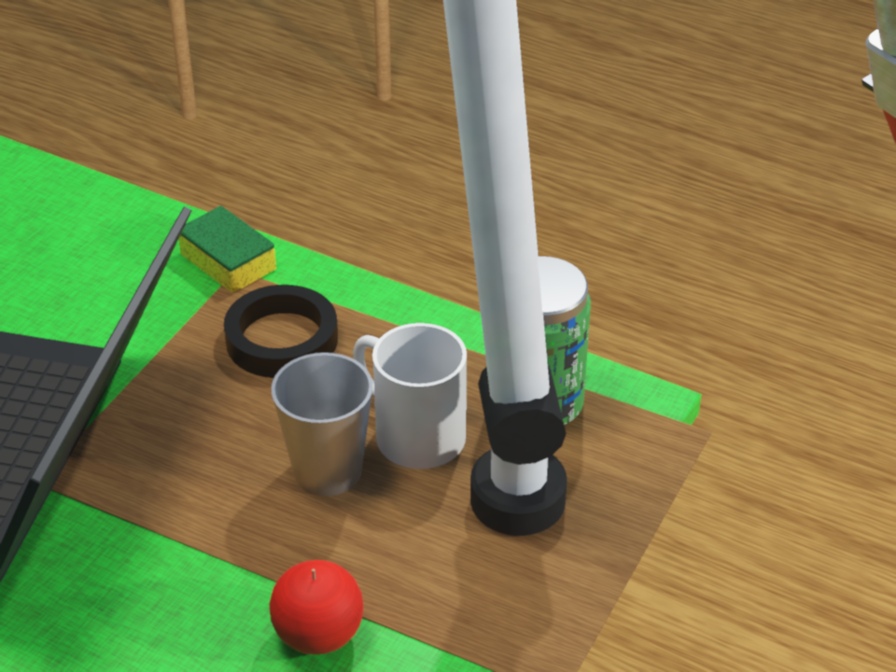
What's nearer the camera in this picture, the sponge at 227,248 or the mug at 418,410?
the mug
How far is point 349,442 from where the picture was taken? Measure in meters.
1.43m
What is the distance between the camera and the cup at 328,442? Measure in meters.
1.42m
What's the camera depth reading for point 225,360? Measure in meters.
1.60m
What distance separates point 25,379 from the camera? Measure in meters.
1.57m
